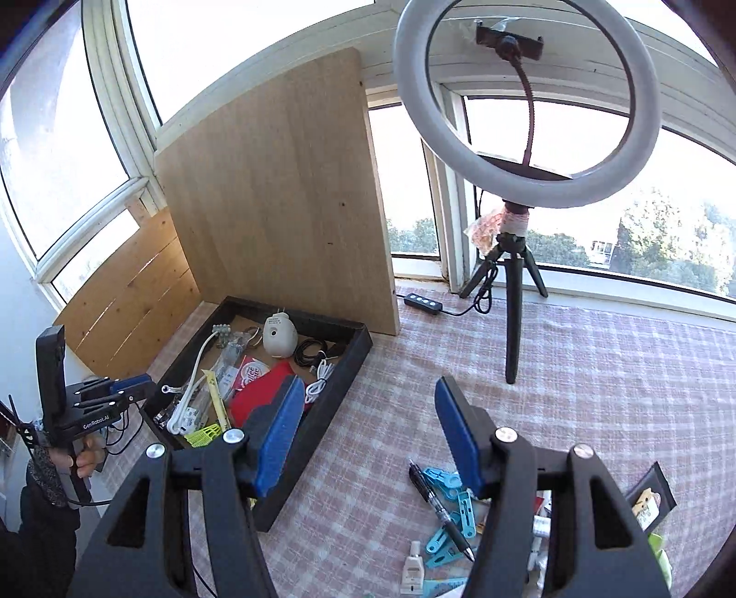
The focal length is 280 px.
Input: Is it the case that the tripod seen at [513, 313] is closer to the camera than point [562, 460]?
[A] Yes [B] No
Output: B
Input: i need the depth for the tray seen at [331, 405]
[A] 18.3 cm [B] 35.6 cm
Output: B
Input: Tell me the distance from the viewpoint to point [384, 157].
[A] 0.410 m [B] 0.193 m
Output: A
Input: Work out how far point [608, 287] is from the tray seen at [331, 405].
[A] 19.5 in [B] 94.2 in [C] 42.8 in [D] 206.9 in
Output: A
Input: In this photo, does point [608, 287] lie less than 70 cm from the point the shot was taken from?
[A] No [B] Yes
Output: B
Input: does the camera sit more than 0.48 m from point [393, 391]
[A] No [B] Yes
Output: A
